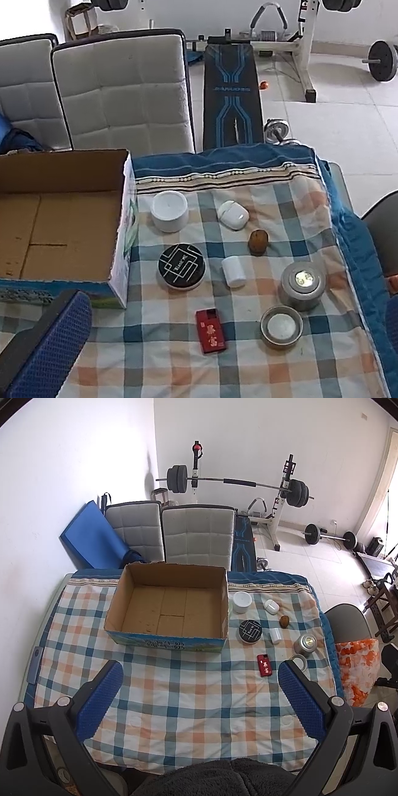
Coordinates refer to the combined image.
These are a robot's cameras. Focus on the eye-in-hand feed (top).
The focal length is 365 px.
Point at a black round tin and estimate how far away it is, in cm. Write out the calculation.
Position in the image: (182, 266)
Endpoints: (157, 267), (205, 267)
Span in the image = 205 - 157 = 48 px
Real span: about 7.7 cm
Depth = focal length * real span / span in the image = 365 * 7.7 / 48 = 58.6 cm
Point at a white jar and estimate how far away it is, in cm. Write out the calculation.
Position in the image: (169, 210)
Endpoints: (150, 213), (188, 209)
Span in the image = sqrt((188 - 150)^2 + (213 - 209)^2) = 38 px
Real span: about 6.7 cm
Depth = focal length * real span / span in the image = 365 * 6.7 / 38 = 64.4 cm
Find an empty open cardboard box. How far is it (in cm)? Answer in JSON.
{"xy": [38, 227], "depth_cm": 60.5}
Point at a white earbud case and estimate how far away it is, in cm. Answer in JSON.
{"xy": [232, 214], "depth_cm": 63.9}
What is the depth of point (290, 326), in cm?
52.1
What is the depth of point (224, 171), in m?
0.69
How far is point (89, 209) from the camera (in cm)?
64.0
